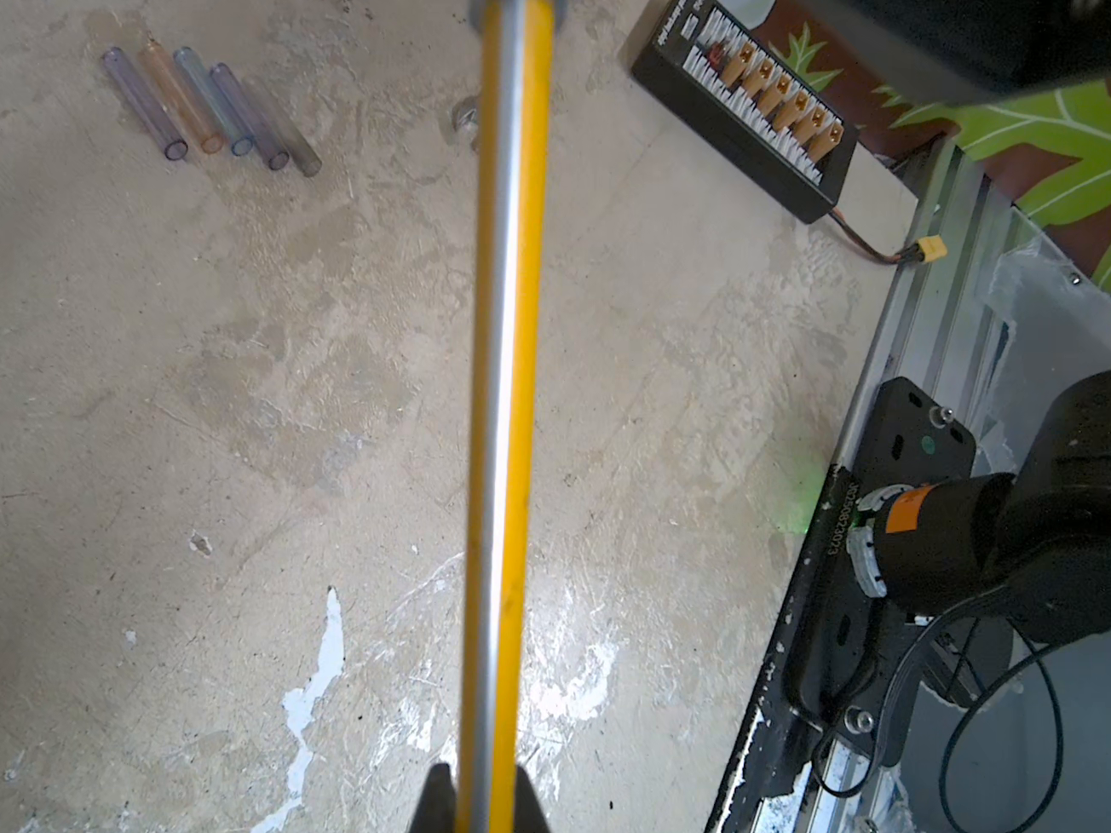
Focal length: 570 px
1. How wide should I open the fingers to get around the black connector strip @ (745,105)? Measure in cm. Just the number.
6.9
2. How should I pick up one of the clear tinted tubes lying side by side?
Grip it gently around the middle so it doesn't crack or roll away.
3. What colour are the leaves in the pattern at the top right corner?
Bright green
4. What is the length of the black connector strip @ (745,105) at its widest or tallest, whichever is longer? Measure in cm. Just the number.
14.3
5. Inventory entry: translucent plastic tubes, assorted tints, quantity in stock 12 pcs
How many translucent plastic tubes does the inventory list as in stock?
12 pcs
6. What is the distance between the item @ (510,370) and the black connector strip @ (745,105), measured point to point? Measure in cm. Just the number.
36.9
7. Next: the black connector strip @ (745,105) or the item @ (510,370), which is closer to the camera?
item @ (510,370)
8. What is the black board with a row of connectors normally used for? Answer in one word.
Charging
